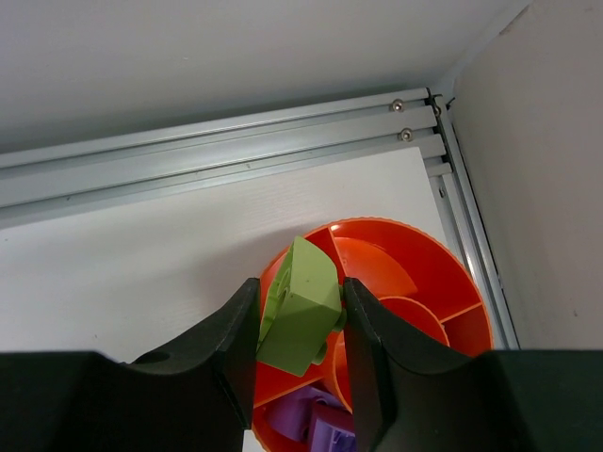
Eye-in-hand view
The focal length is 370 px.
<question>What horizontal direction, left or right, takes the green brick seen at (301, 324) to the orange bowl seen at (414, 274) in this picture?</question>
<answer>Right.</answer>
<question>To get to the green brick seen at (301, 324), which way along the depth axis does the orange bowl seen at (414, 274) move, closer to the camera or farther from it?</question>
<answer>Closer.</answer>
